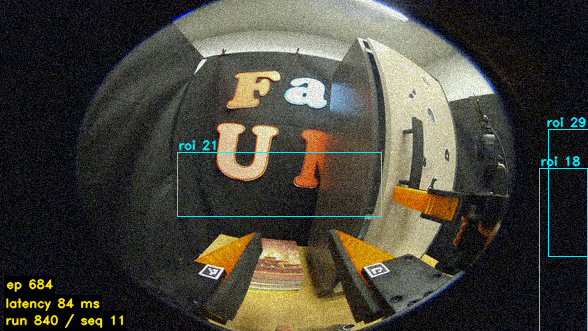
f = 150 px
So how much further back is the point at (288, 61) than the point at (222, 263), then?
Around 0.631 m deeper.
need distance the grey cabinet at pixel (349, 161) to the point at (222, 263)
Roughly 0.324 m in a straight line.
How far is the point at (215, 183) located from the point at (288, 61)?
roughly 0.945 m
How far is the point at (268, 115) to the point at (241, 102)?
0.180 m
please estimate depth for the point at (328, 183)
0.467 m from the camera.
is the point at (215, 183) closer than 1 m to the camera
yes
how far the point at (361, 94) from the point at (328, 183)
Estimated: 0.318 m.
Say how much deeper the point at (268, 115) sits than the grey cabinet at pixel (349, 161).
It's 0.355 m farther away.
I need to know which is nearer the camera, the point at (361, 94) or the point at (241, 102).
Pretty sure it's the point at (361, 94).
